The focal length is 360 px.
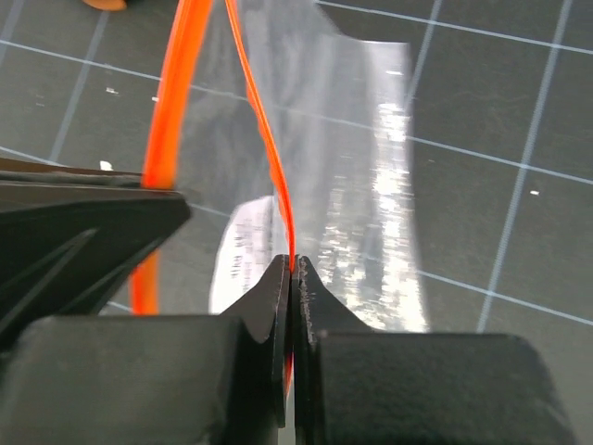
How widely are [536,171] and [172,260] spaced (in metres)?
0.32

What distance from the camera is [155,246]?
0.13 m

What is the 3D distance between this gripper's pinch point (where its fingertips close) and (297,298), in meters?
0.04

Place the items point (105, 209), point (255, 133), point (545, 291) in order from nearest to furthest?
point (105, 209) < point (545, 291) < point (255, 133)

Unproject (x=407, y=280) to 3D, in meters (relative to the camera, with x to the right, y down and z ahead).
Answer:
(0.091, 0.048, 0.300)

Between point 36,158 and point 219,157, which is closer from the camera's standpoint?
point 219,157

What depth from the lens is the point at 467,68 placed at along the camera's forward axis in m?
0.31

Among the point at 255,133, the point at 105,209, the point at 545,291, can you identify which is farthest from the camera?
the point at 255,133

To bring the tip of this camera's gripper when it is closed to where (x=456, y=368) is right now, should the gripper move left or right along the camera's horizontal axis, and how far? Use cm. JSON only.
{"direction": "right", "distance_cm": 1.7}

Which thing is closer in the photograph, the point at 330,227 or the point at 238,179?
the point at 330,227

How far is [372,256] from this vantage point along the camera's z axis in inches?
12.05

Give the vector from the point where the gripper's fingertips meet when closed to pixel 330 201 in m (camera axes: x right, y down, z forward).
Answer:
(0.031, -0.036, 0.164)

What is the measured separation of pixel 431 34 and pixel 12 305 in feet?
1.15

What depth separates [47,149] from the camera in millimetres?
358

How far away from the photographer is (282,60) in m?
0.33

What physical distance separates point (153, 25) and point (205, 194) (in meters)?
0.18

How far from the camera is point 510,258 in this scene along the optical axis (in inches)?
11.47

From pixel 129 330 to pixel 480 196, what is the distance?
316mm

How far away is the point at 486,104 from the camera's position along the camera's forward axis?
12.08 inches

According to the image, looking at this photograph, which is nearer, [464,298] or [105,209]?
[105,209]

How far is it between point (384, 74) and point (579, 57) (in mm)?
160

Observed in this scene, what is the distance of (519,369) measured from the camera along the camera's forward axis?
0.03m

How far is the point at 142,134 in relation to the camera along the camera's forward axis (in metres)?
0.35

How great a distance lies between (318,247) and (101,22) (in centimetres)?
31.8

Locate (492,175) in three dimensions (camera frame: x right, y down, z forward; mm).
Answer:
(162, -39, 300)

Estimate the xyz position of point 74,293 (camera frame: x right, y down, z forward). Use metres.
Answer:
(-0.070, 0.022, 0.113)

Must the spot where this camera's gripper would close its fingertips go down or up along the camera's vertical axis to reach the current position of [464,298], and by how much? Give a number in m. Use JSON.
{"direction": "down", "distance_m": 0.044}
